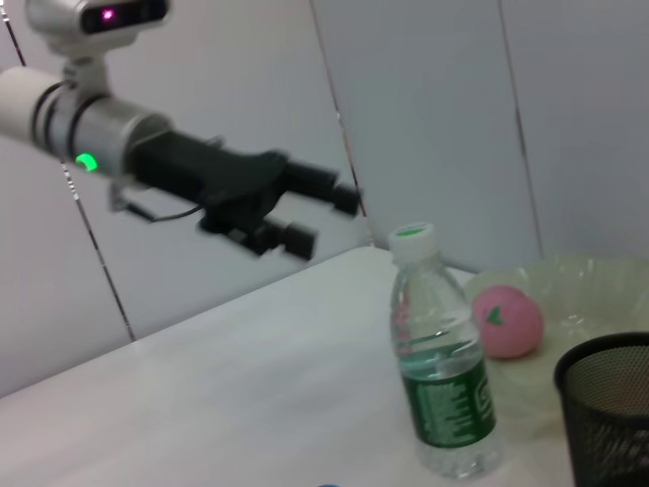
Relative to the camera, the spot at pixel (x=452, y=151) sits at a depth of 72.5 centimetres.
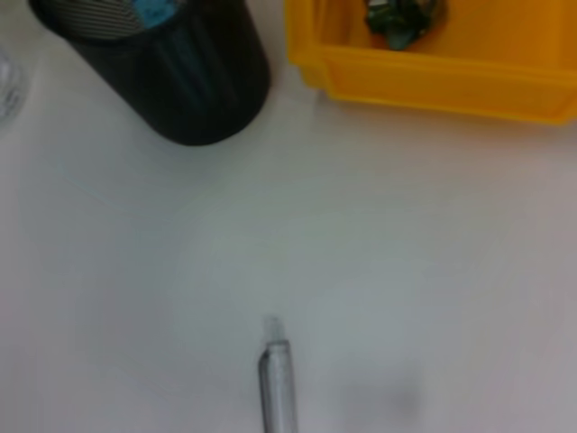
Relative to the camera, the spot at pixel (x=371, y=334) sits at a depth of 26.2 centimetres.
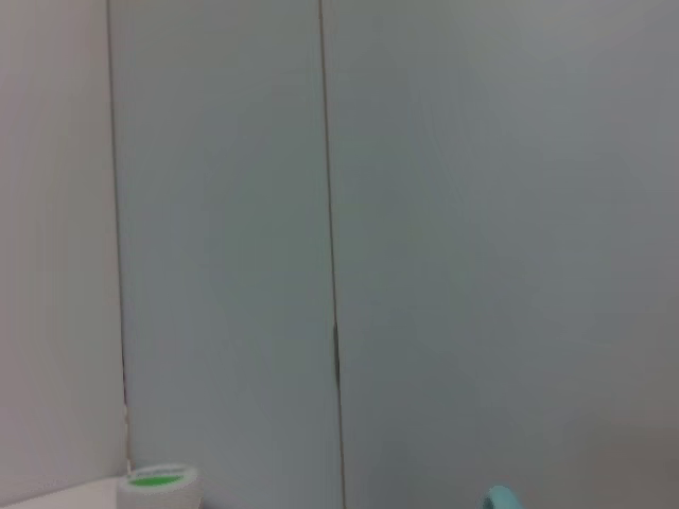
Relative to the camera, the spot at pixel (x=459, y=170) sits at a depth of 42.5 centimetres.
